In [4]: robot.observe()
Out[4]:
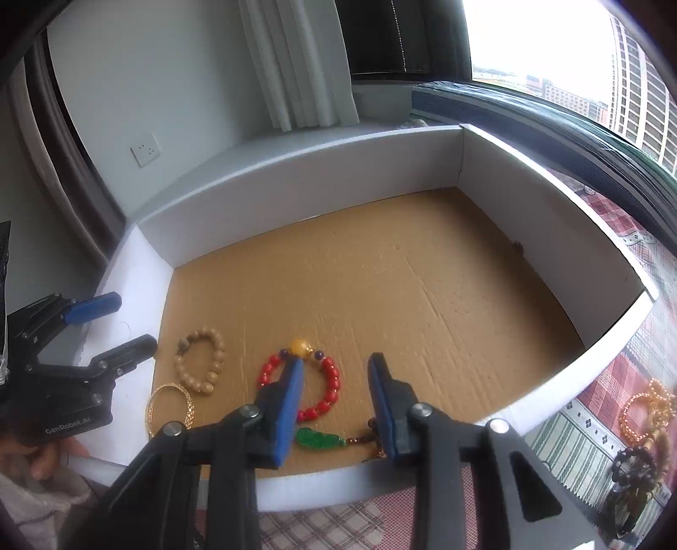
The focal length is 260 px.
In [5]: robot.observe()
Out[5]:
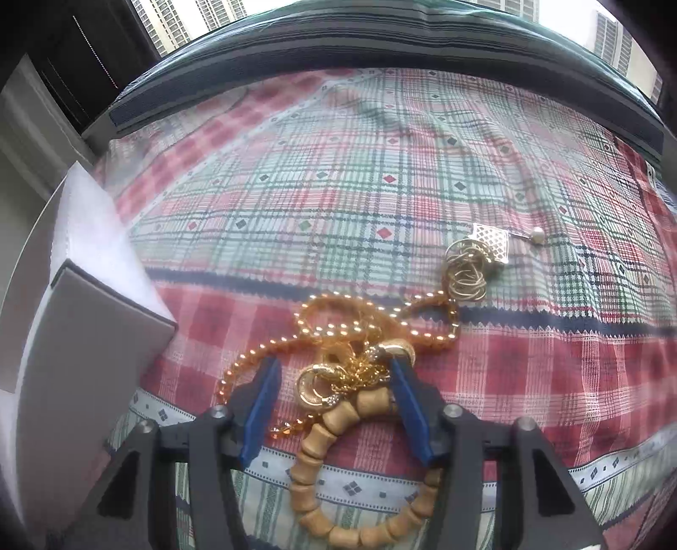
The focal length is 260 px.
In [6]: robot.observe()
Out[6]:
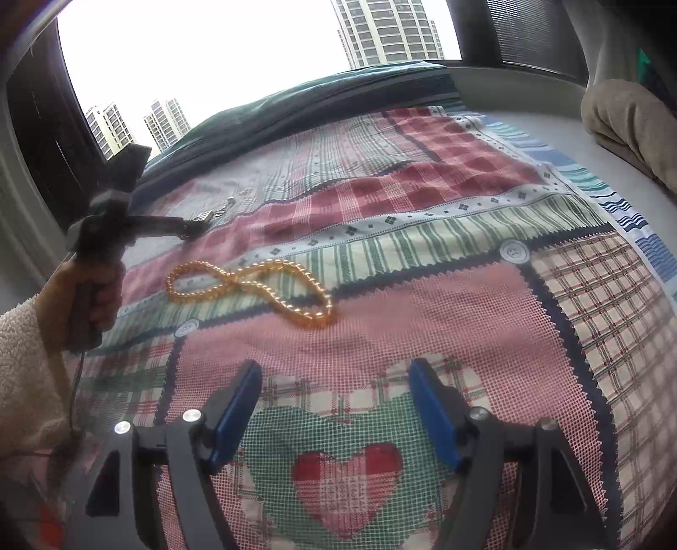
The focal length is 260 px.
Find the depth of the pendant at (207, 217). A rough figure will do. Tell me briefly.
32 cm, roughly.
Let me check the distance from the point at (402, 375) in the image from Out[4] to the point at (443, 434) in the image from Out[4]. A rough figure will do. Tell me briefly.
About 13 cm, straight-line.
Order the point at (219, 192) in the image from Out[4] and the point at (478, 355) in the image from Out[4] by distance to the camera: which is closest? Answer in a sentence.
The point at (478, 355) in the image from Out[4] is closest.
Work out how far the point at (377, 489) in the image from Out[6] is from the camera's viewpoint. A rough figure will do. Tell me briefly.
Looks like 8 cm.
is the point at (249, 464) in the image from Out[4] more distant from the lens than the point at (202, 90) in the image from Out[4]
No.
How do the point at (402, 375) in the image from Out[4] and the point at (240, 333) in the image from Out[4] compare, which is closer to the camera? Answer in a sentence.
That would be the point at (402, 375) in the image from Out[4].
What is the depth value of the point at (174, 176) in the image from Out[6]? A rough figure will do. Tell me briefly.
Around 55 cm.
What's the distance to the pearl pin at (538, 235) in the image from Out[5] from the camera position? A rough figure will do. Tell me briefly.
13 cm from the camera.
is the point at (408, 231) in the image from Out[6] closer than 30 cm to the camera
Yes.
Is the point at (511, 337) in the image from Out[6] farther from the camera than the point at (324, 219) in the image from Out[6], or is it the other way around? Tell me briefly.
Farther: the point at (324, 219) in the image from Out[6]
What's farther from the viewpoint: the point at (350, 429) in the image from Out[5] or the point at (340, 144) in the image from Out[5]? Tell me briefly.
Probably the point at (340, 144) in the image from Out[5].
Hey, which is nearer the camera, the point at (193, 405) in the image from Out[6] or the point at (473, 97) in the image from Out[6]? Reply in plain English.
The point at (193, 405) in the image from Out[6], by the look of it.
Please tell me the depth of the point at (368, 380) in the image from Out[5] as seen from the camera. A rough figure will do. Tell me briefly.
12 cm.
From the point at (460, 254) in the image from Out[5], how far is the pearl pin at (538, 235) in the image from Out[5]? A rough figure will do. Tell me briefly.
approx 7 cm
